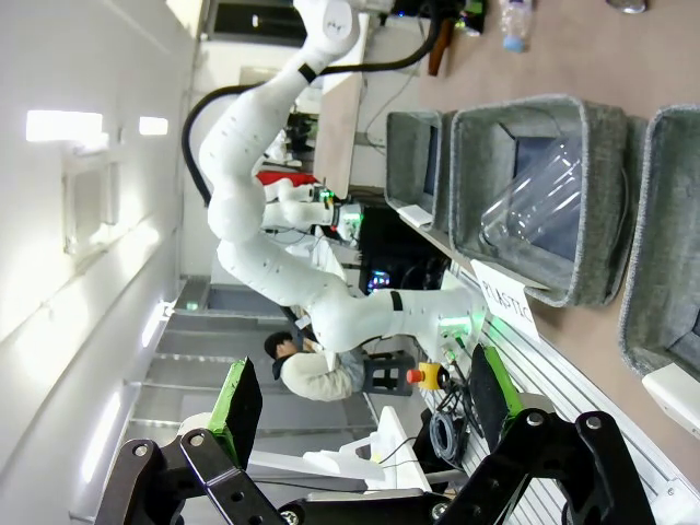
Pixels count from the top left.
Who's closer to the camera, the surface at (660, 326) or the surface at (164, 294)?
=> The surface at (660, 326)
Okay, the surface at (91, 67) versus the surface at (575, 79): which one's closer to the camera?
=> The surface at (575, 79)
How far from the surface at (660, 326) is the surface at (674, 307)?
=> 0.023 m
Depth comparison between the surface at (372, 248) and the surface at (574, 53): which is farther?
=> The surface at (372, 248)
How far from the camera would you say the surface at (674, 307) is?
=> 0.288 m
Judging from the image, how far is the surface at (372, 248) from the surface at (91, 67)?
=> 2.459 m
